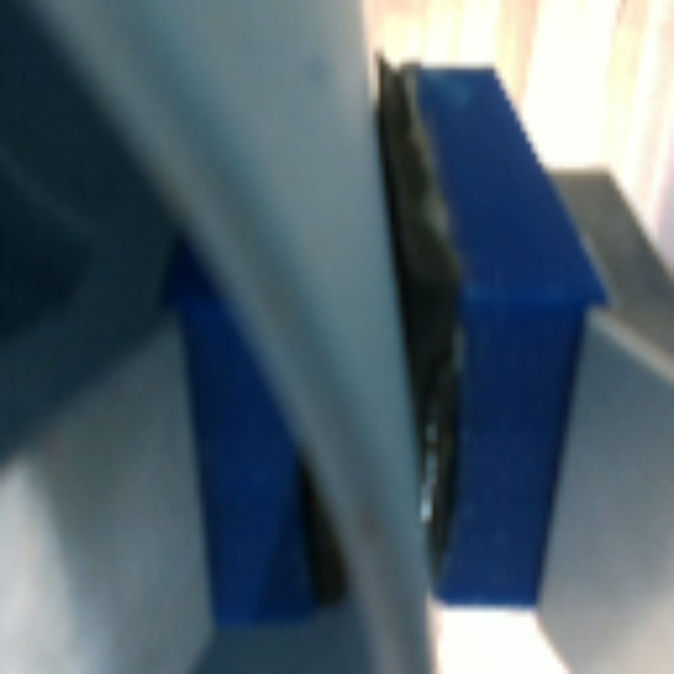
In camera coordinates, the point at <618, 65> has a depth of 23 inches.
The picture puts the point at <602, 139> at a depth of 24 inches.
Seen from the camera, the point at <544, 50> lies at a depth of 23 inches.
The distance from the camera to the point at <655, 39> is 23 inches.
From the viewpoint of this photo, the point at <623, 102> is 24 inches away.
